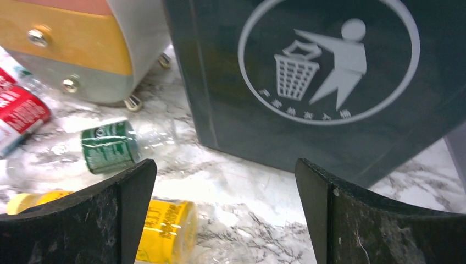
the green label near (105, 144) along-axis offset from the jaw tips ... 4.0 in
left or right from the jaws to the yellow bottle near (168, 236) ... left
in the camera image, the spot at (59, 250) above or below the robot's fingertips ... below
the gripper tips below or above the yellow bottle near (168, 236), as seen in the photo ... above
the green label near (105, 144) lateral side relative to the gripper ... left
